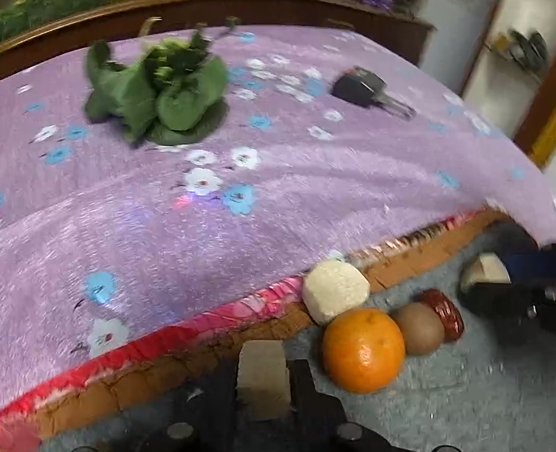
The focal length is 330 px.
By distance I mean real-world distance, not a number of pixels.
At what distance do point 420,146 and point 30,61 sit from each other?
1117 mm

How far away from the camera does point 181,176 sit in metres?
0.202

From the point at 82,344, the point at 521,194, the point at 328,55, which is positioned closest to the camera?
the point at 82,344

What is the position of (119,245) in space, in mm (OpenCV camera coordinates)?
(-85, 8, 161)

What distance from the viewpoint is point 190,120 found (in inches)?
8.63

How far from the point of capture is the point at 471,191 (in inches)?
9.59

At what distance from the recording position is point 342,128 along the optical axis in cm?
27.2

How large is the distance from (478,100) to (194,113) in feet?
4.358

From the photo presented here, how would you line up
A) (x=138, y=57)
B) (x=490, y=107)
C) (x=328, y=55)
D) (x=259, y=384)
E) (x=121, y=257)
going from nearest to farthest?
1. (x=259, y=384)
2. (x=121, y=257)
3. (x=138, y=57)
4. (x=328, y=55)
5. (x=490, y=107)

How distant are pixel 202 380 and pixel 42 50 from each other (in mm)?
1136

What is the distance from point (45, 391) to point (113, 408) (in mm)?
32

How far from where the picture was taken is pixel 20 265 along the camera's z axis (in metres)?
0.144

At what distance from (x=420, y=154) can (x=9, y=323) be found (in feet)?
1.044

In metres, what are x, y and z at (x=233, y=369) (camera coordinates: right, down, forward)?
(-0.015, 0.048, 0.102)

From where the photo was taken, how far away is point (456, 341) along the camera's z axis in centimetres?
14.4

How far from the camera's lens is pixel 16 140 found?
230mm

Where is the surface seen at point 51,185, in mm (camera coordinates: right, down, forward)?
(-157, -35, 189)

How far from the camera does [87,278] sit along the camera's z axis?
145mm

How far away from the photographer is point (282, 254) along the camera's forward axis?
167 mm

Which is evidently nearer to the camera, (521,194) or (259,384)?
(259,384)

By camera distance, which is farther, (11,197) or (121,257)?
(11,197)

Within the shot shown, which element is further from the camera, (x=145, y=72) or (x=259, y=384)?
(x=145, y=72)

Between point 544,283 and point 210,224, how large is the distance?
179 mm
